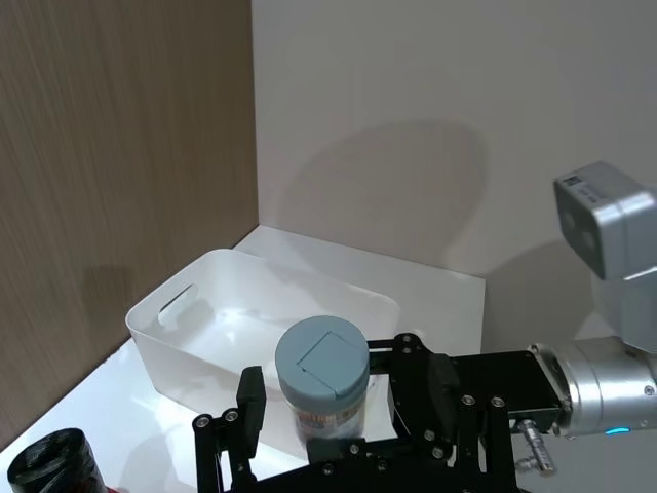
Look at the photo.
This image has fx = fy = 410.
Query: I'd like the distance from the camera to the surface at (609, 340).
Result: 9.9 inches
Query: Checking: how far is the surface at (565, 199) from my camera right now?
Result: 7.6 inches
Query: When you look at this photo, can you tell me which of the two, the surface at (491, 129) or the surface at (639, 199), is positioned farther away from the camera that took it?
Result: the surface at (491, 129)
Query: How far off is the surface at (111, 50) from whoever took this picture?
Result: 18.3 inches
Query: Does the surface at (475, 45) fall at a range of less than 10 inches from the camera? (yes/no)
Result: no
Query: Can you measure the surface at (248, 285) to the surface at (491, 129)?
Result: 18.1 inches
